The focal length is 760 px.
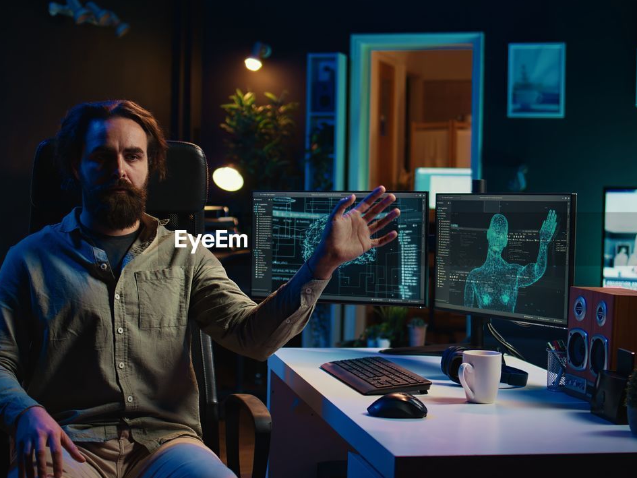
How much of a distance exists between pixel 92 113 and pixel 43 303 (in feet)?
1.60

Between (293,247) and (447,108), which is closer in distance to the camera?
(293,247)

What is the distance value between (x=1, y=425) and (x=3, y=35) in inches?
114

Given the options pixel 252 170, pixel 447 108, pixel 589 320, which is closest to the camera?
pixel 589 320

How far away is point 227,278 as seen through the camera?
1900 millimetres

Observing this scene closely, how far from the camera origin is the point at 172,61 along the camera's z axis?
522 cm

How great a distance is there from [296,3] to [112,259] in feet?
13.2

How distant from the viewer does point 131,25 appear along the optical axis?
191 inches

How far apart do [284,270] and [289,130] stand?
2.93m

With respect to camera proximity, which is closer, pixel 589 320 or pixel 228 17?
pixel 589 320

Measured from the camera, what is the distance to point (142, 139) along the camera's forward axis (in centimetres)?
186

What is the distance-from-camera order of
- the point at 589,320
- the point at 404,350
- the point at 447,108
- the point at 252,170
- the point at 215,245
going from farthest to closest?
the point at 447,108 → the point at 252,170 → the point at 215,245 → the point at 404,350 → the point at 589,320

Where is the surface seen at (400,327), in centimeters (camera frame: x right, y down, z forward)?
(54, 58, 499)

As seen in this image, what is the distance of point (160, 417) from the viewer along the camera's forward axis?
67.5 inches

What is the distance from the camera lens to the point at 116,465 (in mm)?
1641

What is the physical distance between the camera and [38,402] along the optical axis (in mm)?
1666

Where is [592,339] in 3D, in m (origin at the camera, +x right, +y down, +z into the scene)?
(0.59, 0.22, 1.67)

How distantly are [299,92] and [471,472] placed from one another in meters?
4.40

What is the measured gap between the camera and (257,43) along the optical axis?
5291 millimetres

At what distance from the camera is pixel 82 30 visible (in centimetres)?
441

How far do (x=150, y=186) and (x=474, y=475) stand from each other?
1.12 meters

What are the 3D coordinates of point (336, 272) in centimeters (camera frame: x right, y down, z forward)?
(5, 10, 235)

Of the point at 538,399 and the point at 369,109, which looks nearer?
the point at 538,399
